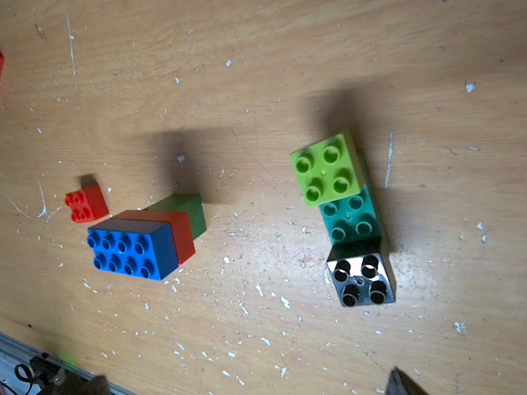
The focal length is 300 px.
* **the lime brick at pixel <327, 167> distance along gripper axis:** 95 millimetres
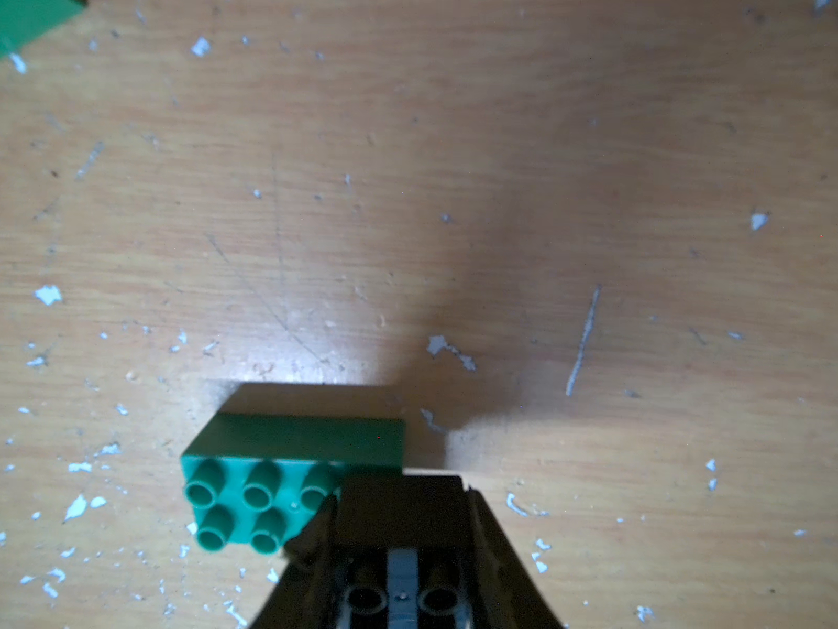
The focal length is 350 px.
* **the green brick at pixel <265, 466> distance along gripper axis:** 6 millimetres
